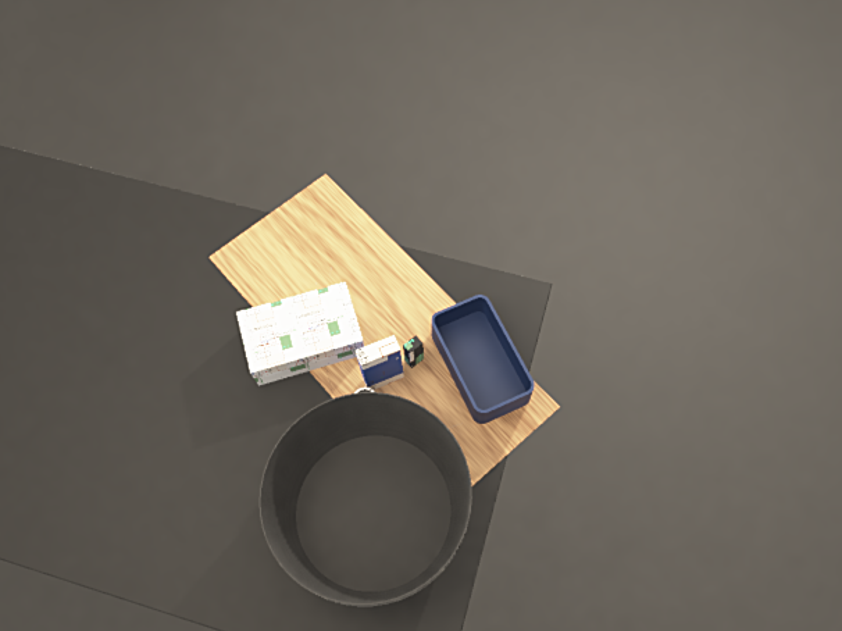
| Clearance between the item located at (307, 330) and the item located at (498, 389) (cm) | 9.8 |
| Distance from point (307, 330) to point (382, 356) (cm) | 13.7 |
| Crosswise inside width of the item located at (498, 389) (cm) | 8.1 |
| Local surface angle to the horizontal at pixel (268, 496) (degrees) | 85 |
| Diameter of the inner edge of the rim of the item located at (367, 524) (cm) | 25.0 |
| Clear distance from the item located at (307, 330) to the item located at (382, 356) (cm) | 3.3 |
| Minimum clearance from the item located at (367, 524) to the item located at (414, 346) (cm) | 8.3 |
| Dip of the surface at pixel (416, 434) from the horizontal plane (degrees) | 69 |
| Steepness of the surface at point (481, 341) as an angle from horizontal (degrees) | 0 |
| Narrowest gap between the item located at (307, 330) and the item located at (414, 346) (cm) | 5.7 |
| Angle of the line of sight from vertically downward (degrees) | 25 |
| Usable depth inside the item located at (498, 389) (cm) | 4.6 |
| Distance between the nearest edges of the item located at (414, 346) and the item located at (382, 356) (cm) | 1.1 |
